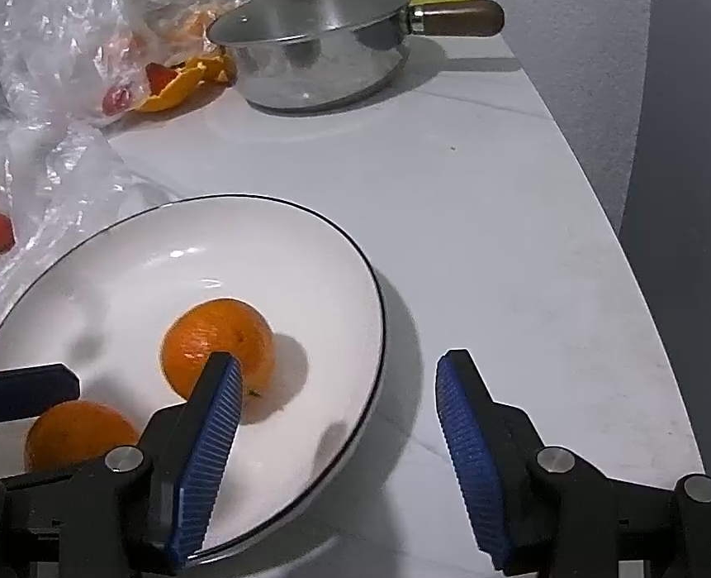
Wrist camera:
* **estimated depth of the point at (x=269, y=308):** 8.5 inches
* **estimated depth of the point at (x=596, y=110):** 26.0 inches
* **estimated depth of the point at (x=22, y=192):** 9.8 inches
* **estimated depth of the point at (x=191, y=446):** 3.2 inches
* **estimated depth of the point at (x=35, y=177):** 9.9 inches
